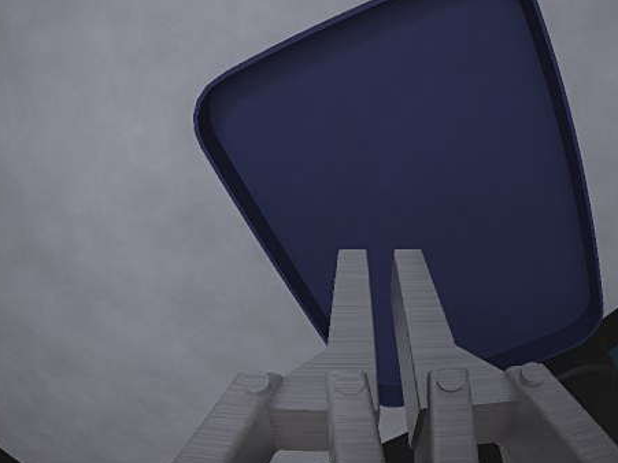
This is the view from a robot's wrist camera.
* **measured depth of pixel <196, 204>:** 0.255 m
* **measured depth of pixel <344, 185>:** 0.236 m
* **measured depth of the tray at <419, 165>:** 0.226 m
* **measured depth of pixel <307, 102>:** 0.215 m
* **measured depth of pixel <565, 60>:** 0.191 m
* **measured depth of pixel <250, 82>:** 0.213 m
